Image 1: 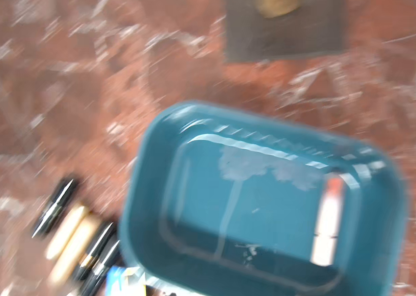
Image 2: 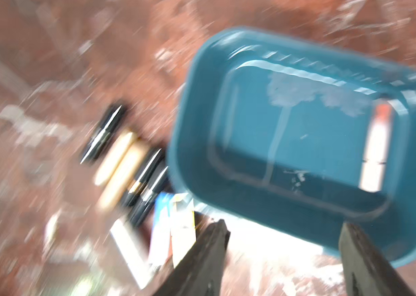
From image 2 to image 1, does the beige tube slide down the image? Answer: yes
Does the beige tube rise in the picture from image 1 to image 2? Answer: yes
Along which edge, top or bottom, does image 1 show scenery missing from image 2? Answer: top
